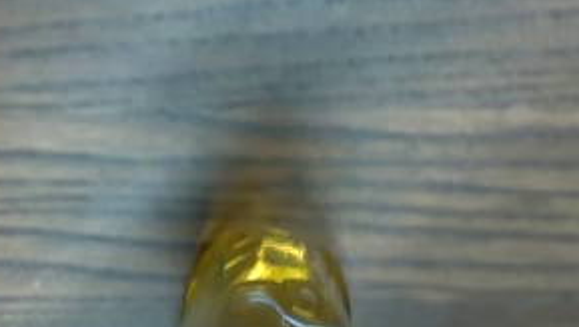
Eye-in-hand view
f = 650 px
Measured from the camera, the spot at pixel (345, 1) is 7.0 inches away.
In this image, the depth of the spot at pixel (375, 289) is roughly 7.3 inches.
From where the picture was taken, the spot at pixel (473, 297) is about 7.4 inches away.
